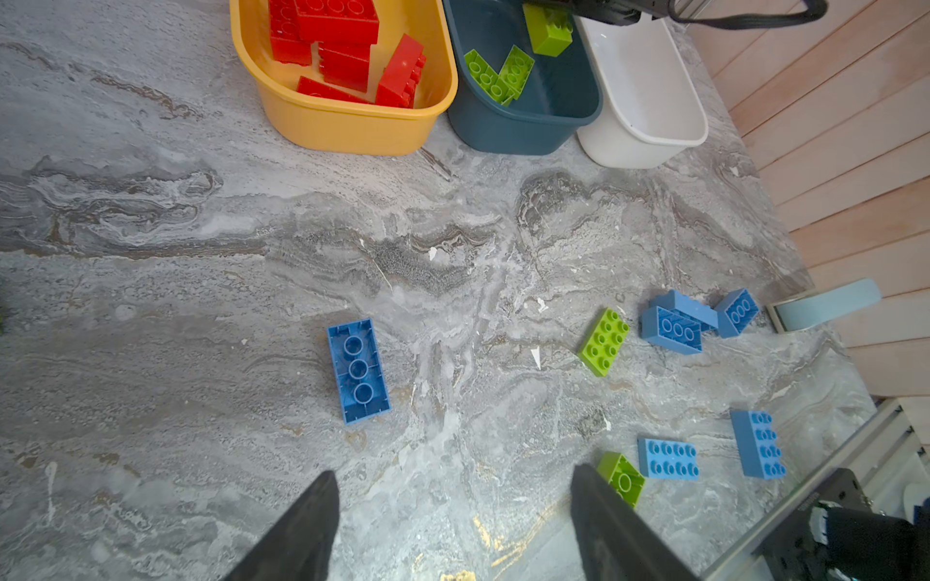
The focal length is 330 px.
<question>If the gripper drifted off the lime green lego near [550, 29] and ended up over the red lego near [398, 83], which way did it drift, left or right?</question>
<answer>left</answer>
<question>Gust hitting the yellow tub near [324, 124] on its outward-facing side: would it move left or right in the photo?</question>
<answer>right</answer>
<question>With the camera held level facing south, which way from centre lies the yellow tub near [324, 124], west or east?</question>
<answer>east</answer>
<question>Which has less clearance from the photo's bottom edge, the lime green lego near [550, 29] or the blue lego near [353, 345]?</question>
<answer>the blue lego</answer>
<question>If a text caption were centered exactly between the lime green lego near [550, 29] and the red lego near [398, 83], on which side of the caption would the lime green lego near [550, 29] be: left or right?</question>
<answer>right</answer>
